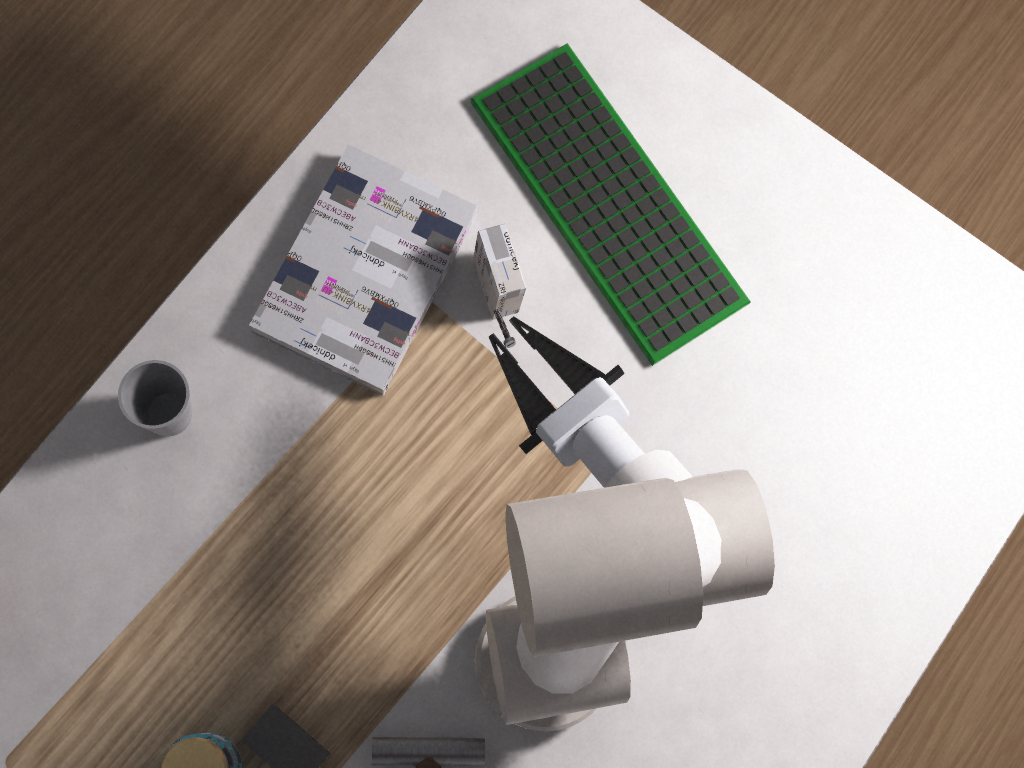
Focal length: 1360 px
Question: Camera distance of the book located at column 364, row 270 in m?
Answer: 1.43 metres

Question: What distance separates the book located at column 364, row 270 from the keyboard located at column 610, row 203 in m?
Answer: 0.28 metres

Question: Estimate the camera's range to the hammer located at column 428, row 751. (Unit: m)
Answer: 1.32 metres

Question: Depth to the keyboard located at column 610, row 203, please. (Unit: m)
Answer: 1.48 metres

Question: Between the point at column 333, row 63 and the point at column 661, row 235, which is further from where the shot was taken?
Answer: The point at column 333, row 63

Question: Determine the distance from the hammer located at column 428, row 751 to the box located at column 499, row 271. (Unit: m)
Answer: 0.48 metres

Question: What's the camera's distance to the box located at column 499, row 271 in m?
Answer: 1.38 metres

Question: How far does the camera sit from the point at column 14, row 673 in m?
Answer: 1.33 metres

